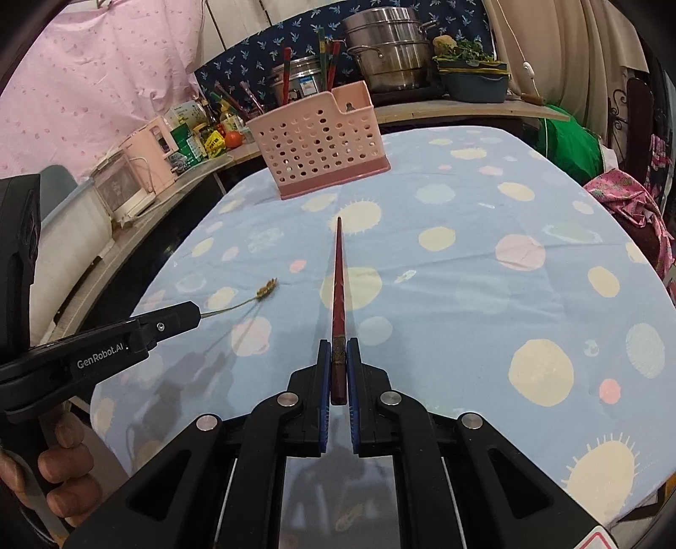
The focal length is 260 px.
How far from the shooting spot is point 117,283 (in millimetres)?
507

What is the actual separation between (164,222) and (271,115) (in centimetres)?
50.8

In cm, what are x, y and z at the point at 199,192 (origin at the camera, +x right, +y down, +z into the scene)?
(-43.6, -28.3, 69.5)

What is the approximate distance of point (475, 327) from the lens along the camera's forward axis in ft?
0.509

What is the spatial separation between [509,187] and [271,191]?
39.9 centimetres

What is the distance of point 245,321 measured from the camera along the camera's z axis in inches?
8.96

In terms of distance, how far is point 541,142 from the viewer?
0.583 m

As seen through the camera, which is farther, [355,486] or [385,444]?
[355,486]

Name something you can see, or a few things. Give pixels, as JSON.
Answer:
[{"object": "dark red chopstick", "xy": [338, 286]}]

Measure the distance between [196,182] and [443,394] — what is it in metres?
0.696

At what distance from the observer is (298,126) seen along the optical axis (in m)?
0.318

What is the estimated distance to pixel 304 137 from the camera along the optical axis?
1.088 feet

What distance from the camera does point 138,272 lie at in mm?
571

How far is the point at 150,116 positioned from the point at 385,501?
1.343m

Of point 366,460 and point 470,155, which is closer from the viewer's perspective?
point 366,460

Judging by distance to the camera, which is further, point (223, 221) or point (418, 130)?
point (418, 130)

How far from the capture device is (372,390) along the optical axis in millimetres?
81

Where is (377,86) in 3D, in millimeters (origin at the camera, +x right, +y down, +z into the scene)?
(125, -657, 684)
